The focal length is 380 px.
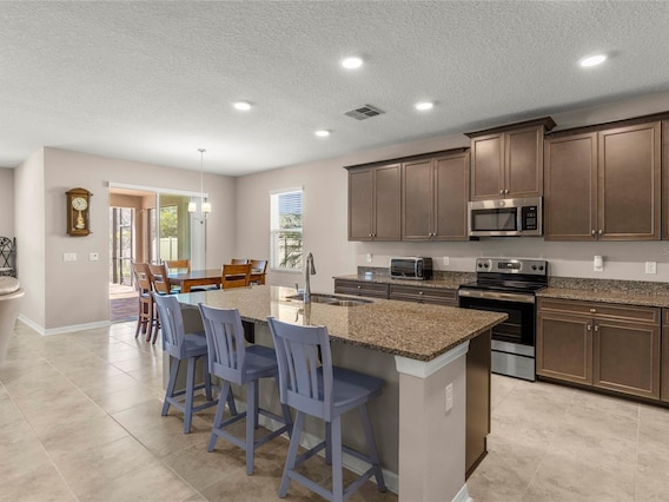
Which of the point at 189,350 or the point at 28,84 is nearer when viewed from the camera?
the point at 189,350

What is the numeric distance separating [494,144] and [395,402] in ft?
9.93

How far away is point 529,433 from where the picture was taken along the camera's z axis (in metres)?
2.73

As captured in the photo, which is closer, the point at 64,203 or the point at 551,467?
the point at 551,467

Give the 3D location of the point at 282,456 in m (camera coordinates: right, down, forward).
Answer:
(-0.33, 1.29, 2.41)

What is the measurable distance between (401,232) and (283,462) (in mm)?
3158

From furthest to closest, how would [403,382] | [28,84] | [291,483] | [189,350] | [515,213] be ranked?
[515,213]
[28,84]
[189,350]
[291,483]
[403,382]

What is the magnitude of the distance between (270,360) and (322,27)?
82.2 inches

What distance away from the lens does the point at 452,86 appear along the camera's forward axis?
129 inches

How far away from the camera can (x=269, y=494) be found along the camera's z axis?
2.05m

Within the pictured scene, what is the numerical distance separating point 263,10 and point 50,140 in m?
4.27

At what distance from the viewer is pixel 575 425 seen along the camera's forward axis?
112 inches

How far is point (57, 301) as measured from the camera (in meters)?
5.42

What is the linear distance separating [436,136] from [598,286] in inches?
95.4

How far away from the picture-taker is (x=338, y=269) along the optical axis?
591 cm

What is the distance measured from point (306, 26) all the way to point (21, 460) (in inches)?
126

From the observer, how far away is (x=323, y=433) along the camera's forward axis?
2456 millimetres

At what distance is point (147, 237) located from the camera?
876cm

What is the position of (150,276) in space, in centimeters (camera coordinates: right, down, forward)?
(-245, 34, 507)

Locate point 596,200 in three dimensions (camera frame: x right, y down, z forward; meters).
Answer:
(2.39, -0.46, 3.54)

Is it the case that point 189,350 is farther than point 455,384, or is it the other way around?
point 189,350

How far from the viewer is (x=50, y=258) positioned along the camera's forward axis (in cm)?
534

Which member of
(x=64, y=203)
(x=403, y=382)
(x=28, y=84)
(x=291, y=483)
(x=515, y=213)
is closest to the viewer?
(x=403, y=382)
